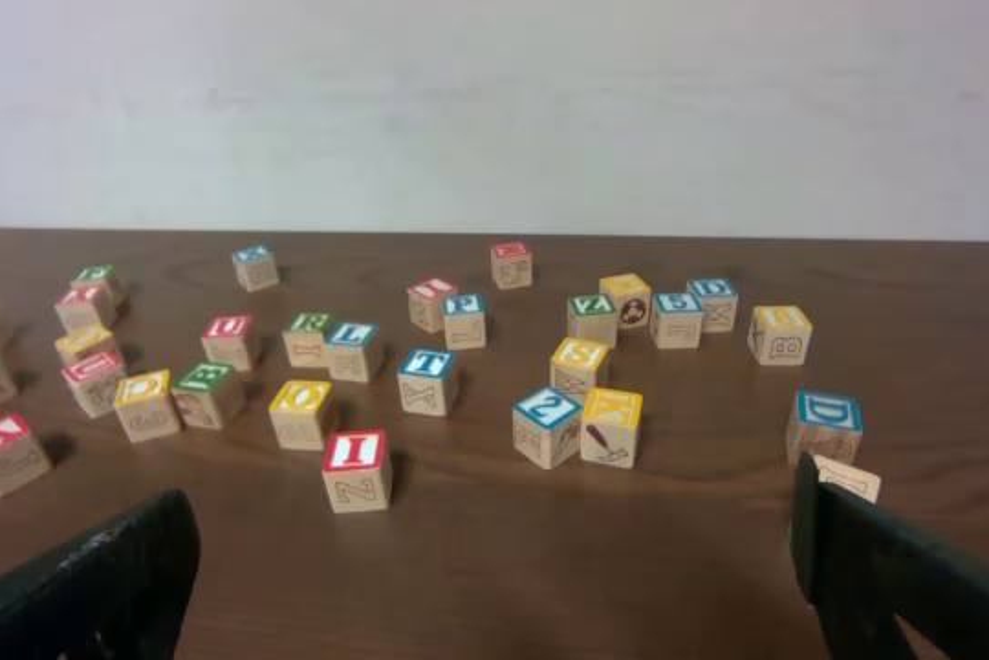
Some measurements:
tcp to the J-marked block at pixel [546, 415] along the approach axis, how far
In centimetres, please.

It's 20.3 cm.

Left or right of the claw is the J-marked block at pixel [546, 415]?

right

What's the camera's distance to the wooden cube at pixel [2, 450], in centimetres?

Approximately 32.6 cm.

Which side would I find the wooden cube at pixel [2, 450] on relative to my fingers, left or right?

Left, no doubt.

